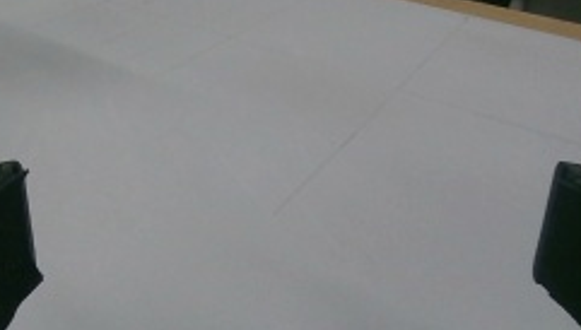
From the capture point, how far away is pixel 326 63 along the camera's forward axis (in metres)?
0.335

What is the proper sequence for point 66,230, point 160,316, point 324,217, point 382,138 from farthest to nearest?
point 382,138 > point 324,217 > point 66,230 > point 160,316

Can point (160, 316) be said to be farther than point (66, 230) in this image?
No

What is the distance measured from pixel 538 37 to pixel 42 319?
0.378m

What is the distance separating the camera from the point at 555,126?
0.296 metres

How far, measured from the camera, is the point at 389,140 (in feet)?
0.884

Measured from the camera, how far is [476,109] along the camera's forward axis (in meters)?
0.303

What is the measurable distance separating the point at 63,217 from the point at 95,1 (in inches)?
9.98

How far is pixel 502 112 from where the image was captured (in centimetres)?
30.4

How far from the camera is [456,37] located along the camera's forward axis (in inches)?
15.25

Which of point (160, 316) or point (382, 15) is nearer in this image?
point (160, 316)

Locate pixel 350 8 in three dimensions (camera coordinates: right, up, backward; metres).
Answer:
(0.047, 0.123, -0.419)

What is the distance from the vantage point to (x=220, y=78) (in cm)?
30.8

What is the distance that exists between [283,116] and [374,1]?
20.5 cm

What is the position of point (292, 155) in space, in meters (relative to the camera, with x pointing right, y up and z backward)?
(0.001, 0.005, -0.251)

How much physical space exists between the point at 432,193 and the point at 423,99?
86 mm

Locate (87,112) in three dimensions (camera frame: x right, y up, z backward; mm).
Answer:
(-106, 28, -267)

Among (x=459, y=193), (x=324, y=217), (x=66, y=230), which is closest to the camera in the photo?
(x=66, y=230)

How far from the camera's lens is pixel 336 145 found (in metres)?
0.261

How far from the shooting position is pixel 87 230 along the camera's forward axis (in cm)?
19.8

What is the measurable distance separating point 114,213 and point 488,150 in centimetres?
18.3

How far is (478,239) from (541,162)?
0.244 feet

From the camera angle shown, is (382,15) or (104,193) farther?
(382,15)
